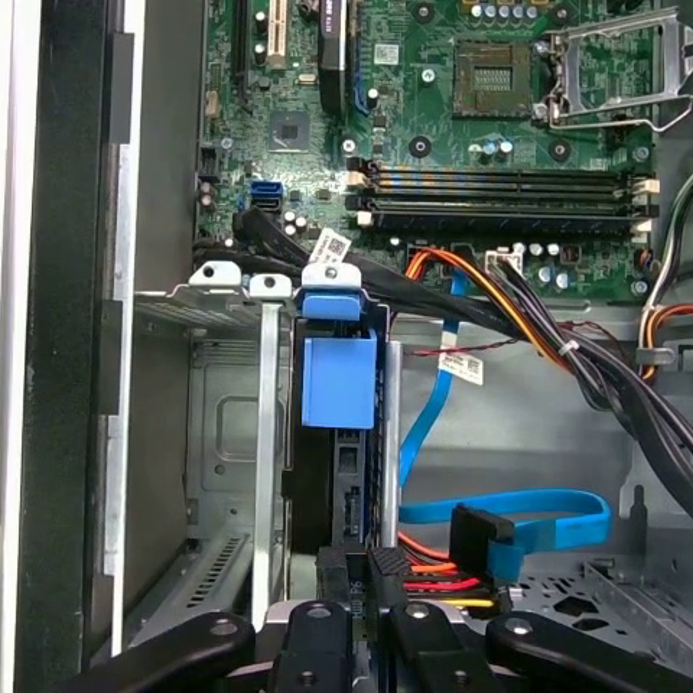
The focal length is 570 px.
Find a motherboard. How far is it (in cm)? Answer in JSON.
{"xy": [387, 123], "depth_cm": 31.3}
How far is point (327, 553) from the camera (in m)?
0.154
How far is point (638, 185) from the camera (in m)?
0.292
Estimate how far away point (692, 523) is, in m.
0.253
